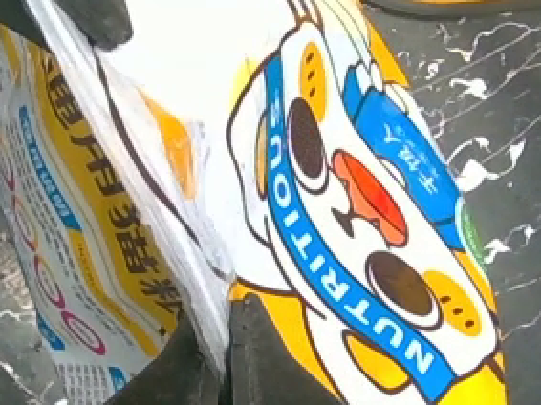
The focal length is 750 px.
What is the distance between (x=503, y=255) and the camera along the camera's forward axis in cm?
42.2

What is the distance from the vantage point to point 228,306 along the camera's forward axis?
131 millimetres

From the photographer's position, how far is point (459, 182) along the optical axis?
41.6 centimetres

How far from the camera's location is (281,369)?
0.10 meters

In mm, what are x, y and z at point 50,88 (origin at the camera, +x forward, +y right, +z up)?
(159, -47, 24)

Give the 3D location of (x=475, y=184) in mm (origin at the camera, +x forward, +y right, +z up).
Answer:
(418, 112, 10)

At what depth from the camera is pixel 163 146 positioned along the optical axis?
0.13 m

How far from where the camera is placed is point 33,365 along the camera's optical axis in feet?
1.28

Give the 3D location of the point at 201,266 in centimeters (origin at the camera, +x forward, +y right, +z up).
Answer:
(12.2, -1.1, -1.0)

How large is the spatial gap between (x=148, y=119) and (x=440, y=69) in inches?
12.40

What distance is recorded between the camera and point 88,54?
11.6cm

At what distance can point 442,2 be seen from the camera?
407 millimetres

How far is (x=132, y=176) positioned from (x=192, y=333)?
26 millimetres

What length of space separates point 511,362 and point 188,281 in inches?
13.69

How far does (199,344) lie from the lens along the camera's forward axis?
112 millimetres
